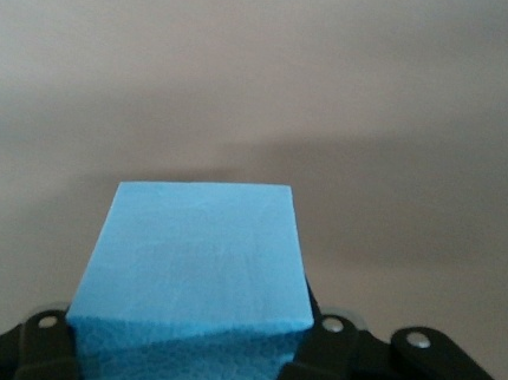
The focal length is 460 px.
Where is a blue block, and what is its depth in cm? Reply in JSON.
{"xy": [191, 307], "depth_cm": 11.4}
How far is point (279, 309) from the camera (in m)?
0.114
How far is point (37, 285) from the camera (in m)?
0.240
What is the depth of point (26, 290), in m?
0.241
